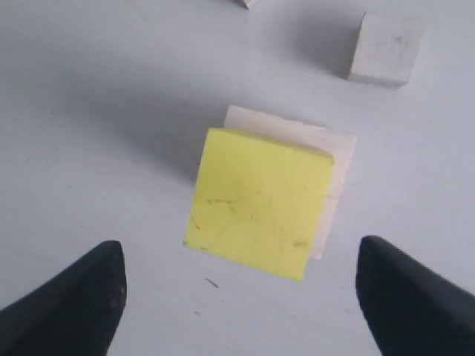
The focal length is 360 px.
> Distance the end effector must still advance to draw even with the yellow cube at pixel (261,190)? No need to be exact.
Approximately 0.05 m.
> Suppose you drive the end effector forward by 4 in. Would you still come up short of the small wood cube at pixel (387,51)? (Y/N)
Y.
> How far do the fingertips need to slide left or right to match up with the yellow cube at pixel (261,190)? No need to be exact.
I'd say 0.01 m to the right.
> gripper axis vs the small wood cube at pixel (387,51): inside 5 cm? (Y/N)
N.
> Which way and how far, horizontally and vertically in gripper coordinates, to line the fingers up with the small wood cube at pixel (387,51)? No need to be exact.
Move the gripper 0.10 m to the right and 0.06 m up.
